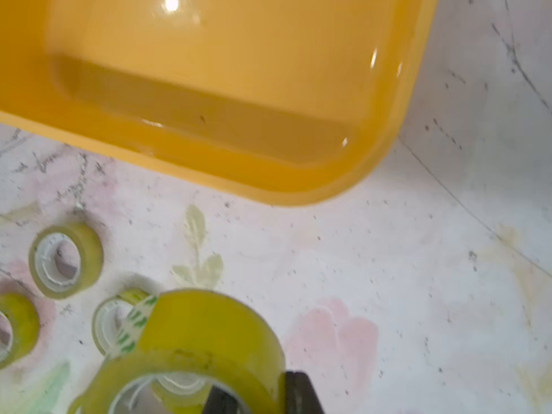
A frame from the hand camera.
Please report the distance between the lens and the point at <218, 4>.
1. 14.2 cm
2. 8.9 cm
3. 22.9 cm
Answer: 3. 22.9 cm
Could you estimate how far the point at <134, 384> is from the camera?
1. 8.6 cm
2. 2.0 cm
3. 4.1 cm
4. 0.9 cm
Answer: 1. 8.6 cm
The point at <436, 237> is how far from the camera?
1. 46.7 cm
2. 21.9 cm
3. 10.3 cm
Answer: 2. 21.9 cm
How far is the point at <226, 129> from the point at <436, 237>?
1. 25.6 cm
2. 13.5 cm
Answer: 2. 13.5 cm
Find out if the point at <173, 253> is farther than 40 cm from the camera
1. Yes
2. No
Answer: 2. No
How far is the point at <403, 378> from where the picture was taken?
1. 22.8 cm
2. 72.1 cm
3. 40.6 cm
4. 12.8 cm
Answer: 1. 22.8 cm
